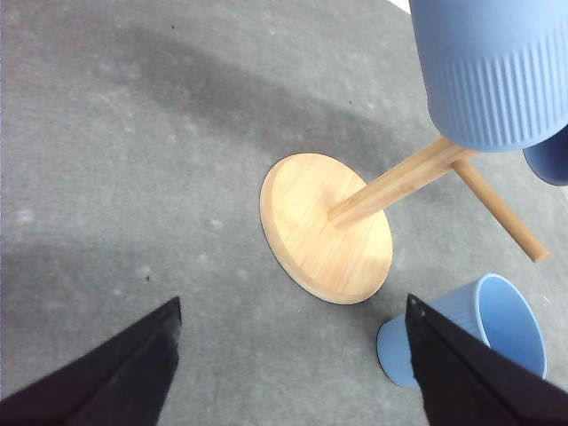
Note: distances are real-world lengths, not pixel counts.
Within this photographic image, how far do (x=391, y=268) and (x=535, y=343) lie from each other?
14.3 cm

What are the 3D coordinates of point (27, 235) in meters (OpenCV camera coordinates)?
(-0.159, 0.014, 0.240)

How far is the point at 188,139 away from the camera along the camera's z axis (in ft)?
1.112

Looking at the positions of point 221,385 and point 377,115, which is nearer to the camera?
point 221,385

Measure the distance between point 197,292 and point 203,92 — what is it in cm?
18.8

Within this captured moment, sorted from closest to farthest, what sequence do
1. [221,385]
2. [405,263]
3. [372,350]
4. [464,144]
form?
[464,144], [221,385], [372,350], [405,263]

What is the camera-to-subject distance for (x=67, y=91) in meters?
0.293

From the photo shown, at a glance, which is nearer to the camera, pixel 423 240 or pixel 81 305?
pixel 81 305

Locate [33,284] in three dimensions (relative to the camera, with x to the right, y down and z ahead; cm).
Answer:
(-14.9, 4.1, 23.1)

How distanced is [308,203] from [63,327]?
21.4cm

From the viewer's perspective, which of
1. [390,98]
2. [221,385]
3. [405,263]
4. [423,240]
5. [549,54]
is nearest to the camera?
[549,54]

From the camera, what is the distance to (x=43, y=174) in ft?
0.852

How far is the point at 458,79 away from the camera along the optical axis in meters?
0.193

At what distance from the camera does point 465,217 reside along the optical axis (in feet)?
1.834

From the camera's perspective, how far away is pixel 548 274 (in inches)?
25.12

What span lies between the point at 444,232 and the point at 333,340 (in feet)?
0.812

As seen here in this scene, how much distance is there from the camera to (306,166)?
0.392m

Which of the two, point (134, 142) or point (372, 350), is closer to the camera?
point (134, 142)

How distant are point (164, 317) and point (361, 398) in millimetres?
267

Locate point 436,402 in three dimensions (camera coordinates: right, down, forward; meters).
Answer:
(0.037, 0.049, 0.106)

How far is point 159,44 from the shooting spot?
1.195ft

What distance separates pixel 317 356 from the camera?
32.2 centimetres

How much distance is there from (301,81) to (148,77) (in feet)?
0.612
